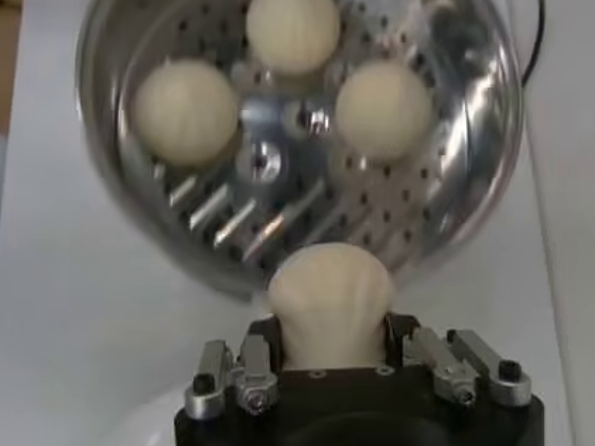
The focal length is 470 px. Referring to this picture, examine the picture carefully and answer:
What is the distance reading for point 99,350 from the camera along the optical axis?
465mm

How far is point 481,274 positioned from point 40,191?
1.617ft

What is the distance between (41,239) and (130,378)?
6.64 inches

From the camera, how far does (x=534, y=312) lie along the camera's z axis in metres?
0.533

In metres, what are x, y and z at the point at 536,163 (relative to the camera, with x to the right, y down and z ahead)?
(0.297, -0.075, 0.568)

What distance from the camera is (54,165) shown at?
1.629 feet

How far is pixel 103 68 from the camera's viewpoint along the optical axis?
31.4cm

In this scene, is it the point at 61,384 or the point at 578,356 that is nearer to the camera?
the point at 61,384

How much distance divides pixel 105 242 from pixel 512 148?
1.295 ft

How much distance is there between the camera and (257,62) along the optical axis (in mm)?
377

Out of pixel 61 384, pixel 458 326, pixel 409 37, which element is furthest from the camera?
pixel 458 326

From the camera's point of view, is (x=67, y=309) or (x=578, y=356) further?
(x=578, y=356)

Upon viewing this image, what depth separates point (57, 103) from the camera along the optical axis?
509 millimetres

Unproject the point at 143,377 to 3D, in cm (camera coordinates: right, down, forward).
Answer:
(-15.2, 15.3, 46.5)

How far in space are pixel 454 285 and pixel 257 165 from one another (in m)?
0.291

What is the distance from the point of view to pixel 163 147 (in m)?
0.337

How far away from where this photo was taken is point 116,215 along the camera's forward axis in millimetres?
497
